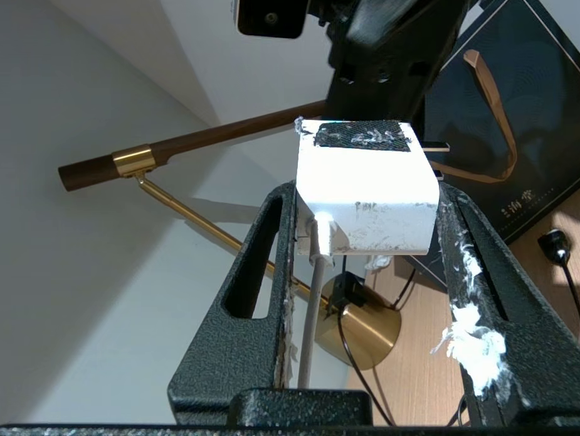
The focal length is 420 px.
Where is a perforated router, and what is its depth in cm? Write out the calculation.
Position in the image: (366, 182)
Opposite edges: (296, 186), (438, 186)
Size in pixels = 438 - 296 = 142 px
Physical size ~ 4.6 cm
Depth = focal length * physical size / size in pixels = 420 * 4.6 / 142 = 13.6 cm
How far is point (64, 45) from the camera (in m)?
0.620
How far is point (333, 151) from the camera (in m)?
0.147
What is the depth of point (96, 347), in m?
0.455
